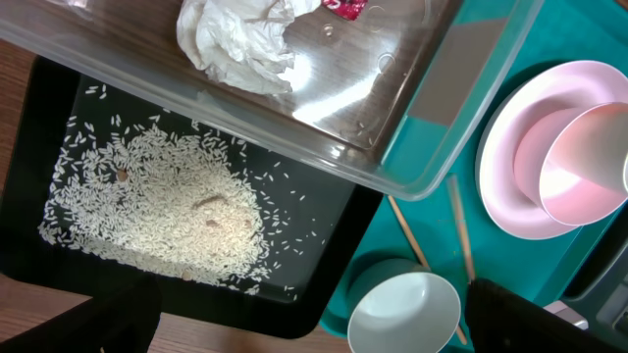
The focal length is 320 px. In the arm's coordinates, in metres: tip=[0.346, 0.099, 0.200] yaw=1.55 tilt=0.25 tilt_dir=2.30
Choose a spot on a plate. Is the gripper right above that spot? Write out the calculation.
Plate: pixel (581, 83)
Going straight down, the gripper lands at: (272, 152)
Gap right in the image ~ 0.300 m
Gap up in the image ~ 0.063 m
Image right, in the arm's axes = (cos(yaw), sin(yaw)) = (cos(1.55), sin(1.55)) = (0.021, 1.000)
Image up, in the arm's axes = (-sin(yaw), cos(yaw)) = (-1.000, 0.021)
Move = gap right * image right + gap up * image up = 0.300 * (0.021, 1.000) + 0.063 * (-1.000, 0.021) = (-0.057, 0.301) m
Target = tip + move = (0.346, 0.099) + (-0.057, 0.301) = (0.289, 0.400) m
Distance to move = sqrt((-0.057)**2 + 0.301**2) = 0.306 m
Lined up (within 0.02 m)? 0.306 >= 0.02, so no
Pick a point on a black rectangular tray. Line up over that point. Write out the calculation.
Black rectangular tray: pixel (40, 264)
Going straight down, the gripper lands at: (272, 152)
Gap right in the image ~ -0.203 m
Gap up in the image ~ -0.092 m
Image right, in the arm's axes = (cos(yaw), sin(yaw)) = (cos(1.55), sin(1.55)) = (0.021, 1.000)
Image up, in the arm's axes = (-sin(yaw), cos(yaw)) = (-1.000, 0.021)
Move = gap right * image right + gap up * image up = -0.203 * (0.021, 1.000) + (-0.092) * (-1.000, 0.021) = (0.088, -0.205) m
Target = tip + move = (0.346, 0.099) + (0.088, -0.205) = (0.434, -0.106) m
Distance to move = sqrt(0.088**2 + (-0.205)**2) = 0.223 m
Lined up to begin with (within 0.02 m)? 0.223 >= 0.02, so no
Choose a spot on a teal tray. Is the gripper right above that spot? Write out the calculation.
Teal tray: pixel (576, 33)
Going straight down, the gripper lands at: (272, 152)
Gap right in the image ~ 0.299 m
Gap up in the image ~ 0.110 m
Image right, in the arm's axes = (cos(yaw), sin(yaw)) = (cos(1.55), sin(1.55)) = (0.021, 1.000)
Image up, in the arm's axes = (-sin(yaw), cos(yaw)) = (-1.000, 0.021)
Move = gap right * image right + gap up * image up = 0.299 * (0.021, 1.000) + 0.110 * (-1.000, 0.021) = (-0.104, 0.301) m
Target = tip + move = (0.346, 0.099) + (-0.104, 0.301) = (0.242, 0.400) m
Distance to move = sqrt((-0.104)**2 + 0.301**2) = 0.318 m
Lined up (within 0.02 m)? 0.318 >= 0.02, so no
